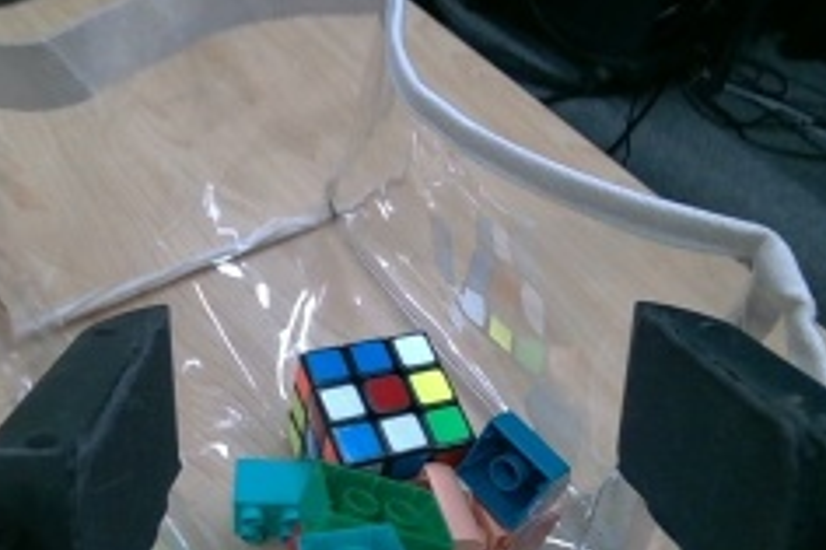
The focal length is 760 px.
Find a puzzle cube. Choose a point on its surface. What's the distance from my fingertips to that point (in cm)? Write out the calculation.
Where the fingertips would meet: at (395, 346), depth ≈ 11.2 cm
Puzzle cube: at (512, 467), depth ≈ 28.6 cm
Ahead = object depth - fingertip depth = 28.6 - 11.2 = 17.4 cm
Right of the fingertips ≈ 5.8 cm
Down from the fingertips ≈ 5.6 cm
Total distance = sqrt(ahead^2 + right^2 + down^2) = sqrt(17.4^2 + 5.8^2 + 5.6^2) = 19.2 cm
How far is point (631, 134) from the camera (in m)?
1.677
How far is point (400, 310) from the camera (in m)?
0.407
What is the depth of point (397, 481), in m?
0.274
